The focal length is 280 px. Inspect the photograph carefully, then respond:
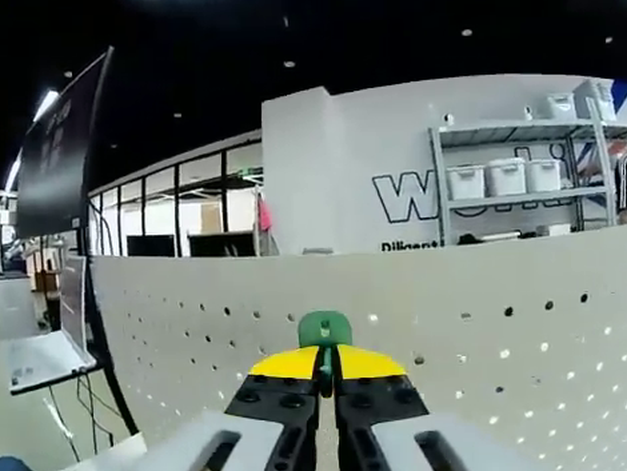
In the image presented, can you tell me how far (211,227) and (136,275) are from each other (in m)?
3.89

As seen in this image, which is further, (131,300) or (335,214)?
(335,214)

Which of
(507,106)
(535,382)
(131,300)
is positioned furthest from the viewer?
(507,106)

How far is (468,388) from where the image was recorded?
13.0cm

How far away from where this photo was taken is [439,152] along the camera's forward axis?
5.880 feet

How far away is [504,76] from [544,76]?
52.3 cm

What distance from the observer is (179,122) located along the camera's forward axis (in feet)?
10.41

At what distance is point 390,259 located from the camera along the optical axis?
146 millimetres

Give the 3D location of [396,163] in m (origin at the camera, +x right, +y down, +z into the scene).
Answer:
(0.773, -0.662, 2.474)

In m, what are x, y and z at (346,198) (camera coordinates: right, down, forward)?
(0.310, -0.352, 2.644)

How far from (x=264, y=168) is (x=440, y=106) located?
6.123 ft

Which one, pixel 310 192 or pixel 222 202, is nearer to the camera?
pixel 310 192

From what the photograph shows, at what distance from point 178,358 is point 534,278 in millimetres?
276

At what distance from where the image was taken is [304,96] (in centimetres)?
266.7

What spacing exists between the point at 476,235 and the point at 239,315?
97.50 inches

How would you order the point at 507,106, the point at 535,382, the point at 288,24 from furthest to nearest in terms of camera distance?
the point at 507,106 → the point at 288,24 → the point at 535,382

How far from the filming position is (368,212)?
2.58 meters

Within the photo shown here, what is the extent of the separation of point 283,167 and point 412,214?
4.349ft

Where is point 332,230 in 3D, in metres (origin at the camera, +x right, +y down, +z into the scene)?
(0.178, -0.048, 2.588)

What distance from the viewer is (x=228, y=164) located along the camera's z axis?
3.73 m

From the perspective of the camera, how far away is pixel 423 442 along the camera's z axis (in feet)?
0.17

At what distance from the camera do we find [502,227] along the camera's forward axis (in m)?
2.09

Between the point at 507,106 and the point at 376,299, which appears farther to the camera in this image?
the point at 507,106
